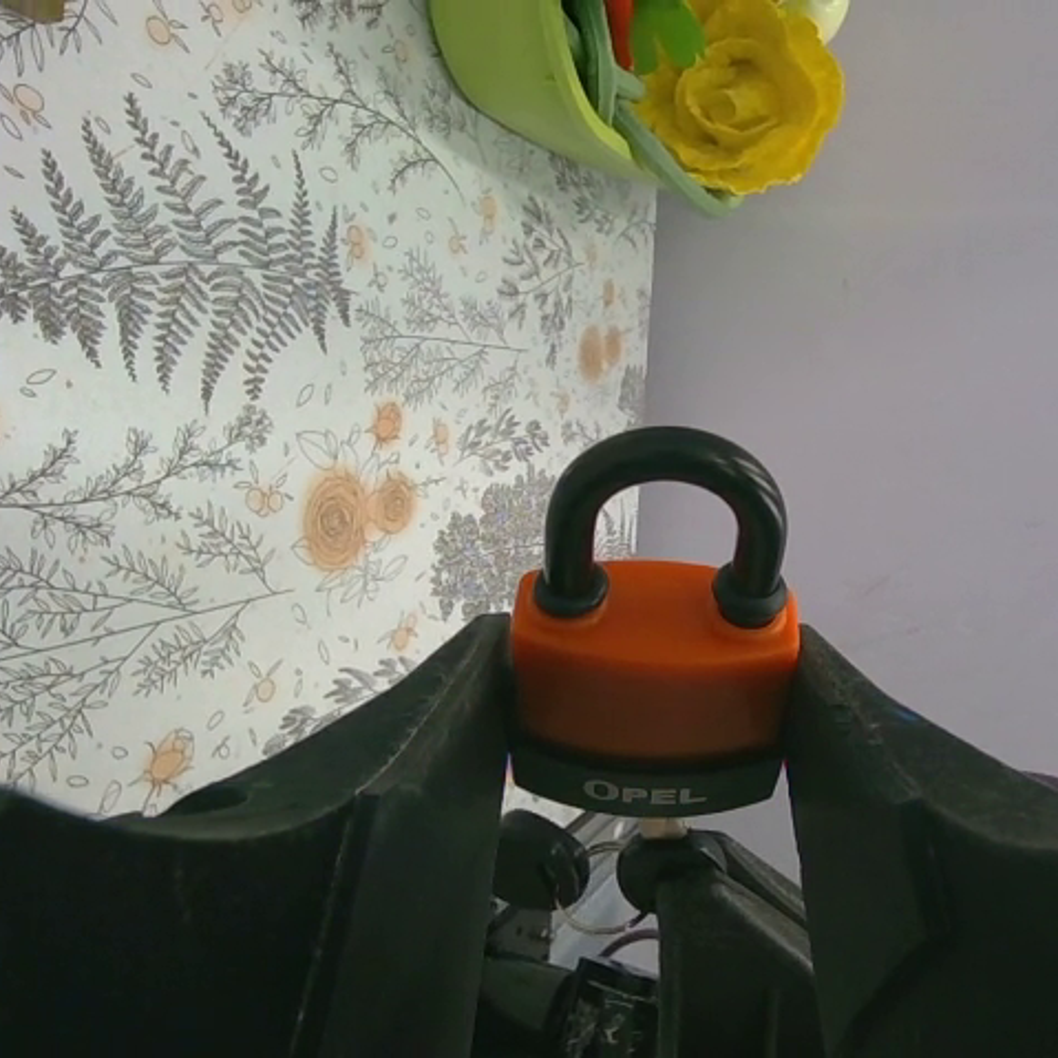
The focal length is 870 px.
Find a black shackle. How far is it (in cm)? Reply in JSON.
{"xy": [652, 453], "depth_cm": 10.9}
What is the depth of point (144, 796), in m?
0.297
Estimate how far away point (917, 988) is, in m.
0.069
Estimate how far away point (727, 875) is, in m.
0.174
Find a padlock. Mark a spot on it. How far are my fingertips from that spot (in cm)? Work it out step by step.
Where the fingertips would meet: at (648, 643), depth ~ 14.9 cm
Padlock: at (657, 663), depth ~ 12.5 cm
Forward = object depth - fingertip depth = 12.5 - 14.9 = -2.4 cm
Right of the fingertips ~ 0.1 cm
Down from the fingertips ~ 0.0 cm
Straight-line distance = sqrt(forward**2 + right**2 + down**2) = sqrt((-2.4)**2 + 0.1**2 + 0.0**2) = 2.4 cm
